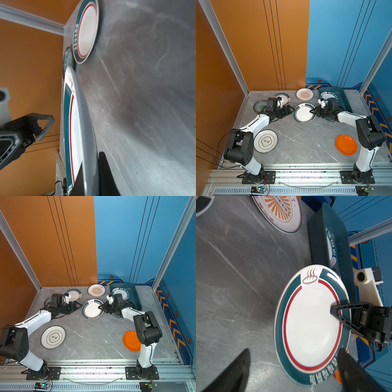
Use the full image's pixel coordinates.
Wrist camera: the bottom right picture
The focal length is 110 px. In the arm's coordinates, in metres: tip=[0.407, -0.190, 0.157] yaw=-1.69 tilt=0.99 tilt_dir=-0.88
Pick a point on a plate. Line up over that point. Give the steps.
Plate: pixel (311, 325)
Where the gripper would land: (272, 348)
Offset right in the picture: about 0.092 m
Offset up in the picture: about 0.015 m
Picture right, in the arm's axes = (cos(yaw), sin(yaw)) = (cos(-1.69), sin(-1.69)) = (-0.119, -0.993)
Picture up, in the arm's axes = (-sin(yaw), cos(yaw)) = (0.993, -0.119)
Move = offset right * picture right + offset up * picture up = 0.092 * (-0.119, -0.993) + 0.015 * (0.993, -0.119) = (0.004, -0.093) m
Goal = tip + move = (0.407, -0.190) + (0.004, -0.093) = (0.411, -0.283) m
Distance to move = sqrt(0.004^2 + (-0.093)^2) = 0.093 m
Lined up before moving (within 0.02 m)? 0.093 >= 0.02, so no
